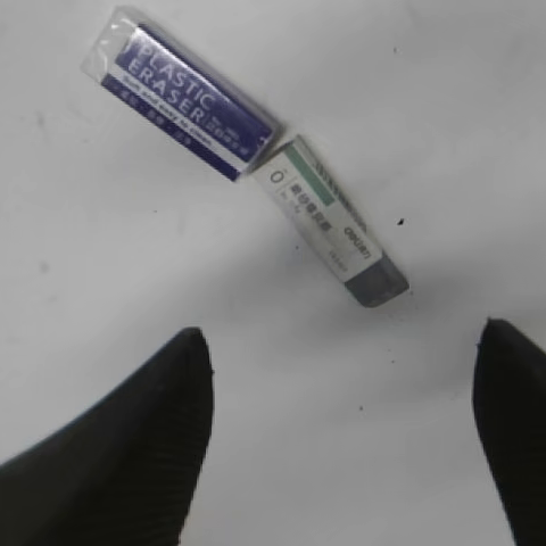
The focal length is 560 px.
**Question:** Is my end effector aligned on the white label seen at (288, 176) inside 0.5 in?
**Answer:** no

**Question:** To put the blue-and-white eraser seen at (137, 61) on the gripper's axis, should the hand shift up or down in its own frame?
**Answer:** up

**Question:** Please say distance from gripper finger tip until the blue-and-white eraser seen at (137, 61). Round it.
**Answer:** 10 cm

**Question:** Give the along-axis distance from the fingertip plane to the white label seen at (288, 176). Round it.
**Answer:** 7 cm

